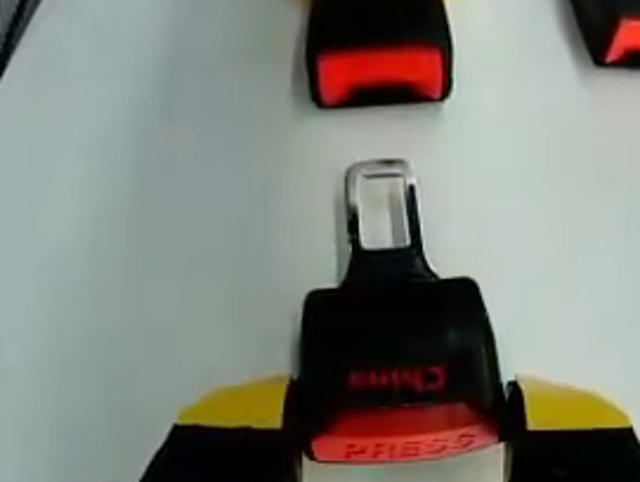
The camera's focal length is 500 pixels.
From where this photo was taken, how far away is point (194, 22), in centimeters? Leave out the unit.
20.6
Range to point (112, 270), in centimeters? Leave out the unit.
15.8
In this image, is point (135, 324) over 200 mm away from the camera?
No.
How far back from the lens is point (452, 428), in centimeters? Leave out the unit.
11.1
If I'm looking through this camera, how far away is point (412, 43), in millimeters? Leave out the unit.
153
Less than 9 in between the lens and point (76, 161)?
Yes.
